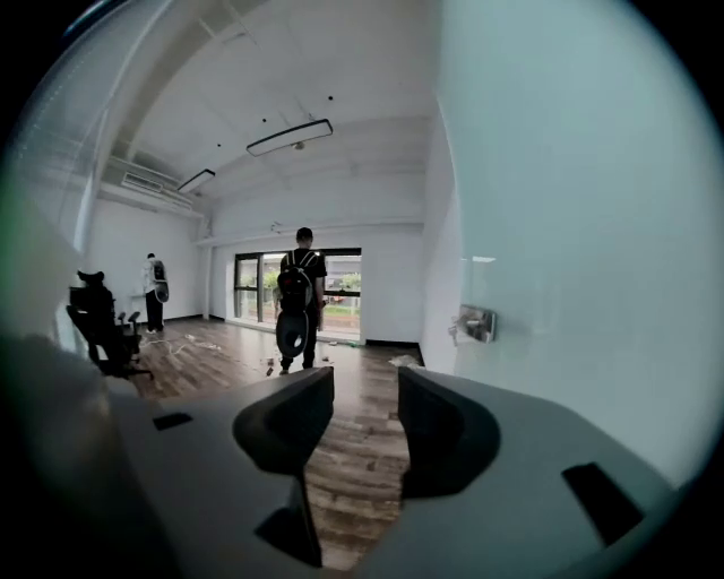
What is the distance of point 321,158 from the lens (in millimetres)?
2649

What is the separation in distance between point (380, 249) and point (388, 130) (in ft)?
6.30

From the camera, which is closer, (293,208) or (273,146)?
(273,146)

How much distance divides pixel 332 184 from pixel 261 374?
3332 millimetres

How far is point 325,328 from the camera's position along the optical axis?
140.96 inches

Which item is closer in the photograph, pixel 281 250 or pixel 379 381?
pixel 379 381

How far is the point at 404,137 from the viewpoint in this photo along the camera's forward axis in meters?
2.07

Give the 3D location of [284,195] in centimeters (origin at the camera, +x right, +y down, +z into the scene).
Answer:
(-167.0, -197.7, 323.3)

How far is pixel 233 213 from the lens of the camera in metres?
3.64

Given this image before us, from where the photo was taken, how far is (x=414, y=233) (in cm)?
281.3

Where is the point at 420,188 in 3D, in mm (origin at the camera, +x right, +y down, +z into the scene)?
(996, -1696, 2616)

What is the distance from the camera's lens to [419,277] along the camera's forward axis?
283.7 cm

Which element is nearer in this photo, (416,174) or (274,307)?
(416,174)

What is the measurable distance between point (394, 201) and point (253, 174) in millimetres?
3038

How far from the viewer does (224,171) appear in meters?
2.66

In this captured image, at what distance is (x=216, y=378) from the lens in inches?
58.71

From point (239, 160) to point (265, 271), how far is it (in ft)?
8.47
